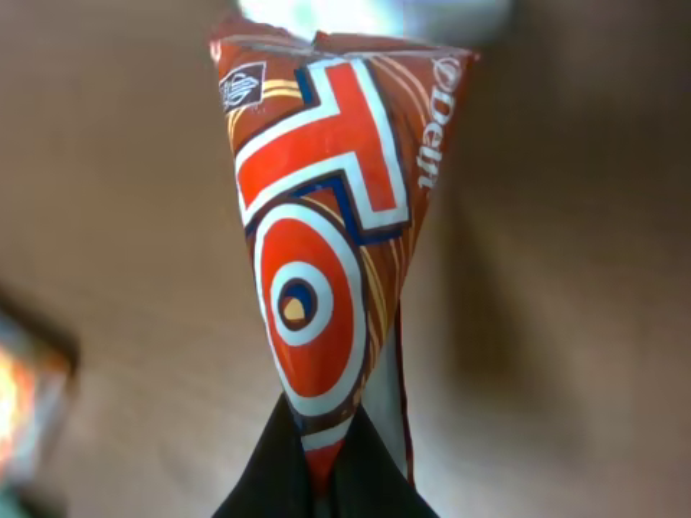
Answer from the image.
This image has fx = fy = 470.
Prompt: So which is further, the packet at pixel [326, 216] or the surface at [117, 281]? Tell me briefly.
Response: The surface at [117, 281] is further away.

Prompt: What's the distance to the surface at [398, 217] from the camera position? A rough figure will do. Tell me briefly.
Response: It's 0.08 meters away.

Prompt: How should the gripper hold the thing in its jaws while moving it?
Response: Keep a light but steady pinch so the thin wrapper doesn't tear or slip.

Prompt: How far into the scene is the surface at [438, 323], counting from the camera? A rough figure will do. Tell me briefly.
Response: Estimated at 0.18 meters.

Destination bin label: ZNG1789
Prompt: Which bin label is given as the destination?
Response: The destination bin label is ZNG1789.

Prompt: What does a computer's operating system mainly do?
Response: Manages hardware and runs programs

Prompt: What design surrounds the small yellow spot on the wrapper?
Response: Rings of blue, white and red

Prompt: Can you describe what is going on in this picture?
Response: A dark gripper is pinching one end of a shiny wrapper above a blurry brown surface. Another colourful item is partly visible at the left edge, and something pale and shiny sits at the top.

